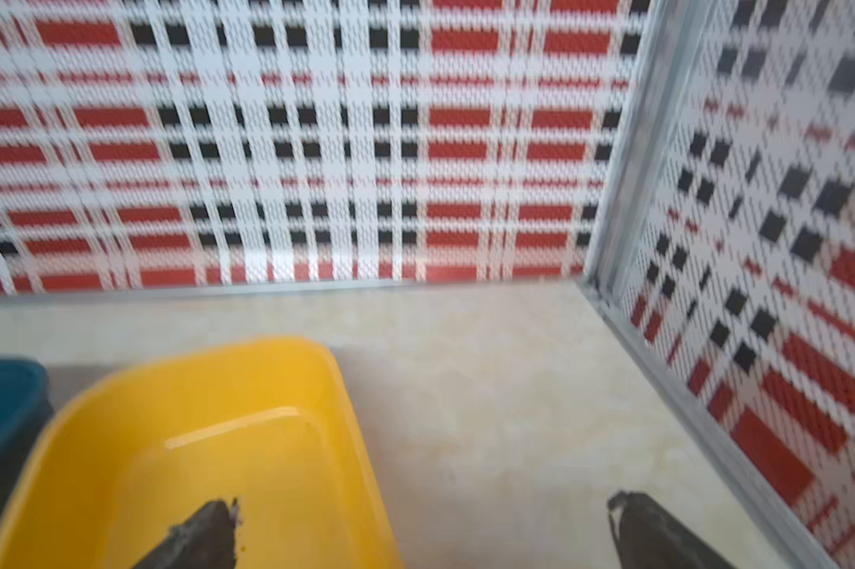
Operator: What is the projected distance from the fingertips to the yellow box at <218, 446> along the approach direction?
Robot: Roughly 15.8cm
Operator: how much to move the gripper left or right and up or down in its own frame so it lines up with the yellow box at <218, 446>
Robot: 15.2cm left, 13.3cm down
